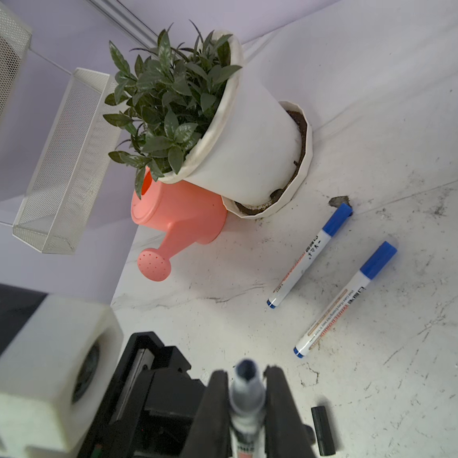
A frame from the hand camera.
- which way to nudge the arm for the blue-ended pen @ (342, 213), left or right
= right
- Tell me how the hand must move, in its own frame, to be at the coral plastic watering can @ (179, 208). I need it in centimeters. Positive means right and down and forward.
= [-9.4, 5.1, 28.3]
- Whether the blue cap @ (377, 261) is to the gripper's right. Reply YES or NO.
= YES.
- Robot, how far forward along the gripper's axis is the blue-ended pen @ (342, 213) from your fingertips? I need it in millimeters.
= 193
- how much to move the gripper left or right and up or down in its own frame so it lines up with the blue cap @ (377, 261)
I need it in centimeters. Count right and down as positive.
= [11.8, 4.1]
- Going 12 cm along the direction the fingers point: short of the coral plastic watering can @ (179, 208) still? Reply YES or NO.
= YES.
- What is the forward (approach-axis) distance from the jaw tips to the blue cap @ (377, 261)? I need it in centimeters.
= 14.2
